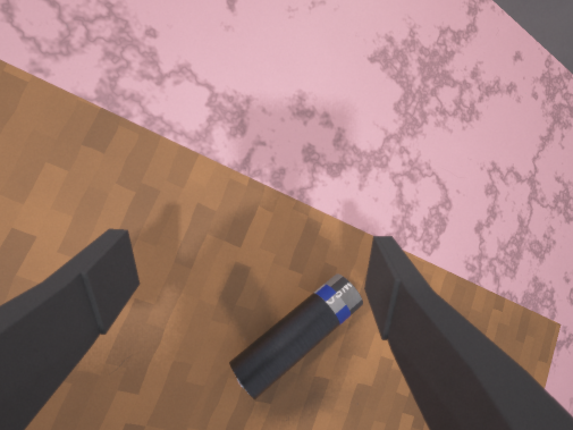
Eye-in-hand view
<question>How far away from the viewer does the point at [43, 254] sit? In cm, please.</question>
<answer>13.7</answer>
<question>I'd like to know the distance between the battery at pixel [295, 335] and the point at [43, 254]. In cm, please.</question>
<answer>11.5</answer>
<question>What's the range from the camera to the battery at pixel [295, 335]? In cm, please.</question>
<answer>14.8</answer>
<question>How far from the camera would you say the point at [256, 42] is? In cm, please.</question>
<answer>17.2</answer>
